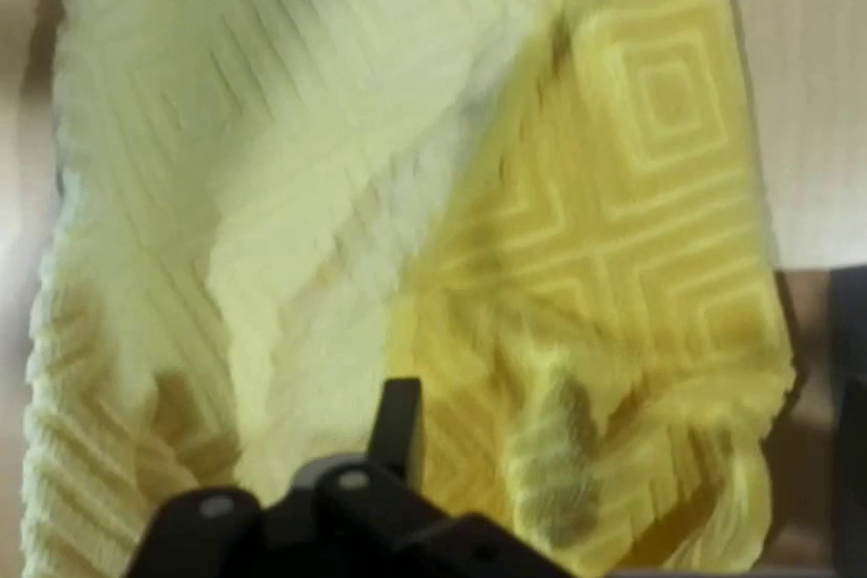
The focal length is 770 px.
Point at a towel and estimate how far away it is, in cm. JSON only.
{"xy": [405, 150], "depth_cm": 26.7}
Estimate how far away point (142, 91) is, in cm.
25.9
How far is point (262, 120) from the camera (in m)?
0.27
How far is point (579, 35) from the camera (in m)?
0.25
